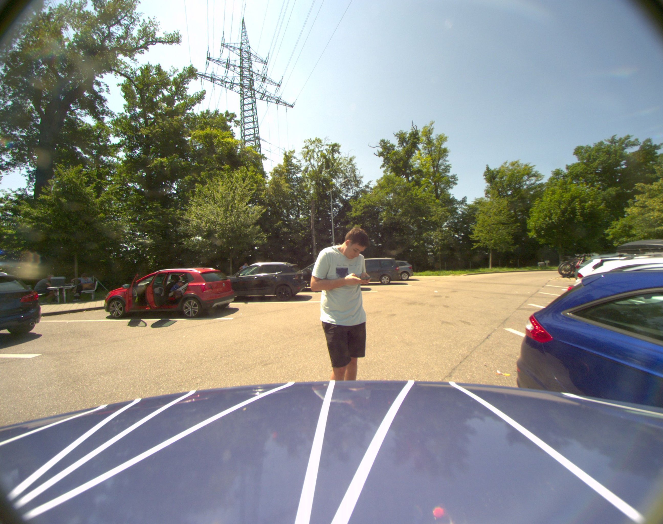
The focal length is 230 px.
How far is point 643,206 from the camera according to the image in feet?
47.4

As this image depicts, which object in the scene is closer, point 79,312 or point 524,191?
point 79,312

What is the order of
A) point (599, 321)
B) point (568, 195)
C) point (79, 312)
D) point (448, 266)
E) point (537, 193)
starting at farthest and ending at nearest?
1. point (537, 193)
2. point (448, 266)
3. point (568, 195)
4. point (79, 312)
5. point (599, 321)

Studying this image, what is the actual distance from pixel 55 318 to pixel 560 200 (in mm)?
38094

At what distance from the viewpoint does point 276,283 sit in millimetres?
9453

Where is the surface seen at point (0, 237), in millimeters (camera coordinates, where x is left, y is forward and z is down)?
(21899, 15351, -1757)

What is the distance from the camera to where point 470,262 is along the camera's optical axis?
113 ft

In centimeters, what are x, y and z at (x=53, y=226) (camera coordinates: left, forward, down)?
(1450, 1207, -198)

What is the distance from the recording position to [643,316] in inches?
50.9

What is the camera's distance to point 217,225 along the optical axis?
15.9 meters

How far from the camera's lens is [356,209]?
90.3 feet

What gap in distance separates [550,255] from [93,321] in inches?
2088

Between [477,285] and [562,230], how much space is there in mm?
19603

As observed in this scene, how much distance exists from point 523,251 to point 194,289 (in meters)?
46.2

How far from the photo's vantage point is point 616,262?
7637 mm

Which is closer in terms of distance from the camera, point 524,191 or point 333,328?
point 333,328

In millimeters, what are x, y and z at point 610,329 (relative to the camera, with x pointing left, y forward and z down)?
(-1648, 1380, 385)

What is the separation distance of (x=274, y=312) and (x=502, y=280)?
16262 mm

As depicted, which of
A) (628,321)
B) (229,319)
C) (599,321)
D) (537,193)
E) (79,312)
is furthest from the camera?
(537,193)

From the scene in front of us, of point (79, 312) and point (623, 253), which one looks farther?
point (79, 312)

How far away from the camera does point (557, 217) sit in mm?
24372

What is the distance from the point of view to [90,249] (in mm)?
11806

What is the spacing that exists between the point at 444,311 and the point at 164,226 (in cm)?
2397
